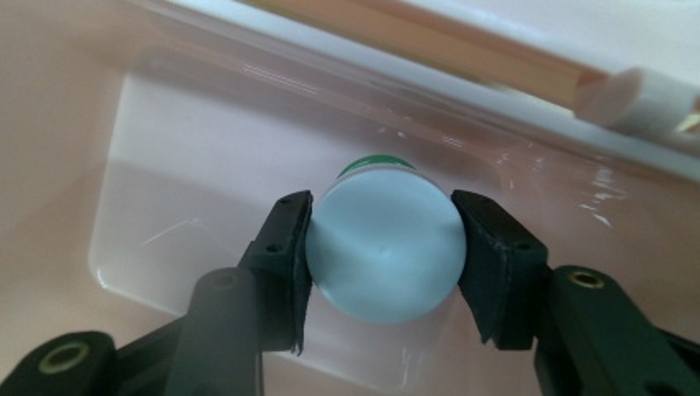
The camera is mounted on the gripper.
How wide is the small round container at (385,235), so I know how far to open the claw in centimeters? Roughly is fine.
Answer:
4
